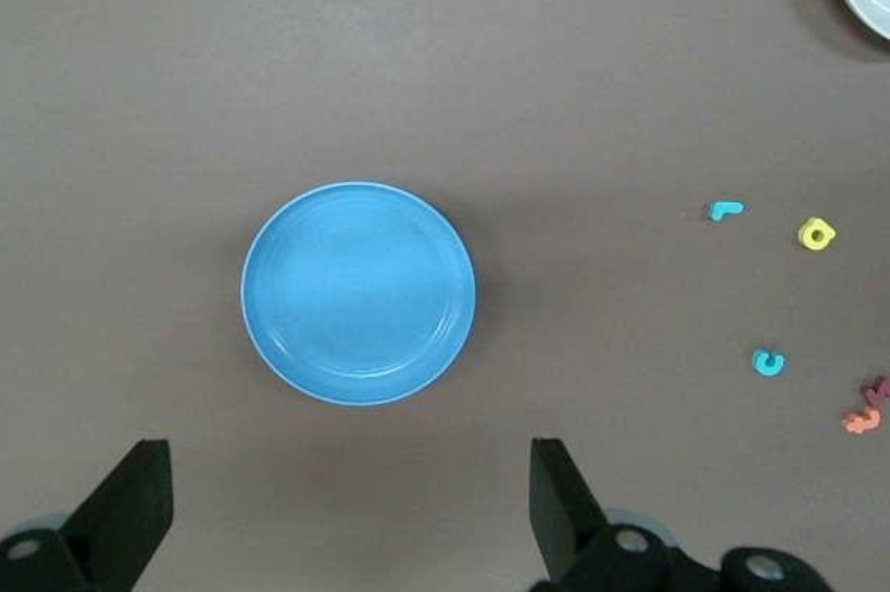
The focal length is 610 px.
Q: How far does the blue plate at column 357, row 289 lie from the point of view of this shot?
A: 21.0 inches
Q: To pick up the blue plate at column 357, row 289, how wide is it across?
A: 7.8 inches
